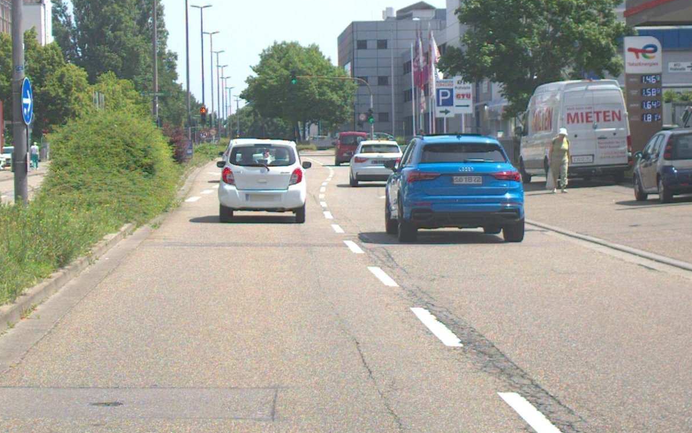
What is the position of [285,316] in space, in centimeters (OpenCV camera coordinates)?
(-54, 88, 1752)

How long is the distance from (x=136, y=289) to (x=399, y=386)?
325 inches

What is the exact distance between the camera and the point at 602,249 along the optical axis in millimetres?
28384

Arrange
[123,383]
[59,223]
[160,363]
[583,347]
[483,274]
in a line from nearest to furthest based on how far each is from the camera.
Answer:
1. [123,383]
2. [160,363]
3. [583,347]
4. [59,223]
5. [483,274]

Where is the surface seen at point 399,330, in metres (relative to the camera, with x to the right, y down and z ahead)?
(0.44, 0.92, 16.15)

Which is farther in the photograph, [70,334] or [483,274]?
[483,274]

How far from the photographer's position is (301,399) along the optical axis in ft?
39.1

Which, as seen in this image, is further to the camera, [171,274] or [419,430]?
[171,274]

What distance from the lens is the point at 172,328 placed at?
636 inches

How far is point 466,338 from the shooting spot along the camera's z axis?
1559 cm

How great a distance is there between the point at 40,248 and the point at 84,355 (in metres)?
5.56

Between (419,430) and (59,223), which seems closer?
(419,430)

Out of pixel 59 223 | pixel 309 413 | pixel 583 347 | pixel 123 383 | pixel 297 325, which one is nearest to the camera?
pixel 309 413

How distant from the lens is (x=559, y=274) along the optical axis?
23115 mm

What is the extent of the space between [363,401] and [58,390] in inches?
74.6

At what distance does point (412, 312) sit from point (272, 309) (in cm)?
128

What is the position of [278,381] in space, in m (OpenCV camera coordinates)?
(-0.44, 1.06, 12.77)

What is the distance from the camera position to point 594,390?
492 inches

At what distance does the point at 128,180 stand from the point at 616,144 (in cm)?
2019

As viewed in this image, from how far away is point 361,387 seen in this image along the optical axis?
12.4 m

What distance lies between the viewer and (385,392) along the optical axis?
12.3 metres

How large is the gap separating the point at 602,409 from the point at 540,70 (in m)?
62.0

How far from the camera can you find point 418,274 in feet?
75.7
